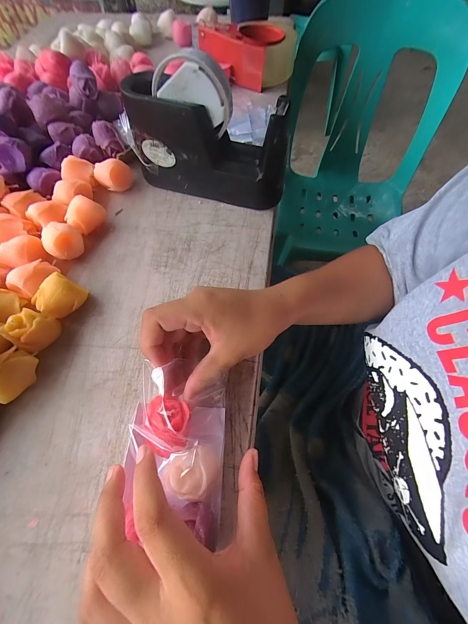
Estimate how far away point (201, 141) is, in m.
0.268
